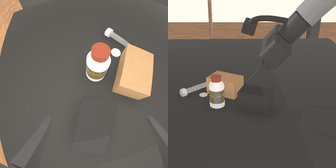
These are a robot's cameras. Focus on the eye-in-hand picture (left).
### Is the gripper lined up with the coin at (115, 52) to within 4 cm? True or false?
false

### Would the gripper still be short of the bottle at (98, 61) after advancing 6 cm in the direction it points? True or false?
true

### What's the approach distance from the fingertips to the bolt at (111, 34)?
20.6 cm forward.

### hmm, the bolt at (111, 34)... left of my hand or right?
Right.

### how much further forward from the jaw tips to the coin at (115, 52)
Approx. 18.8 cm.

